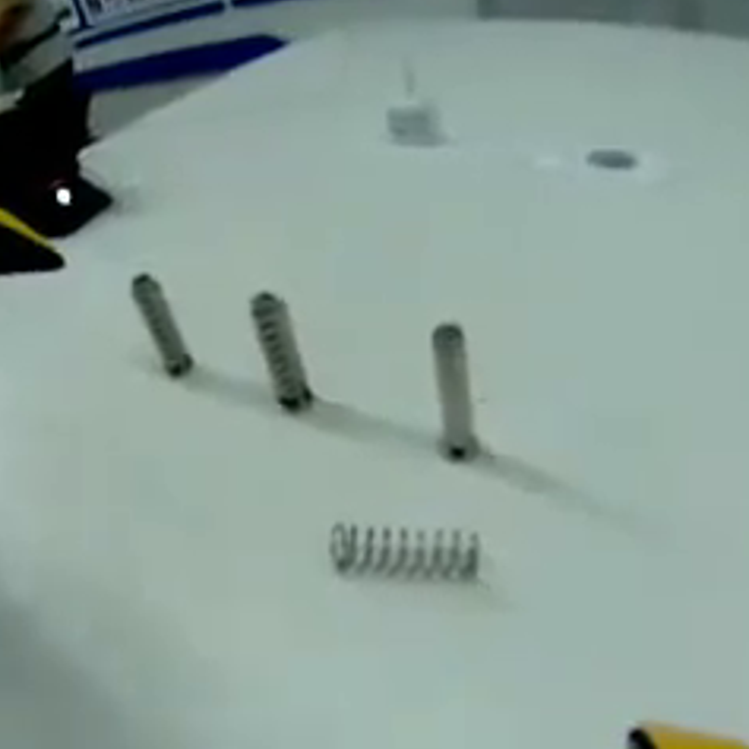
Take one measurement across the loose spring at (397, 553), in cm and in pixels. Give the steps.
Physical span ≈ 5.4 cm
Endpoints: (329, 549), (480, 558)
Apparent span = sqrt((480 - 329)^2 + (558 - 549)^2) = 151 px
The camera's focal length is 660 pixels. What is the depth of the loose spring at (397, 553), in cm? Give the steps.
Depth = focal length * physical span / apparent span = 660 * 5.4 / 151 = 23.6 cm
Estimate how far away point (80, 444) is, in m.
0.329
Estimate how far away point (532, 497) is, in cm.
23.5
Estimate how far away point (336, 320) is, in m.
0.351
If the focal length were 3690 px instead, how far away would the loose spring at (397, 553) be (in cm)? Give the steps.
Depth = focal length * physical span / apparent span = 3690 * 5.4 / 151 = 132.0 cm
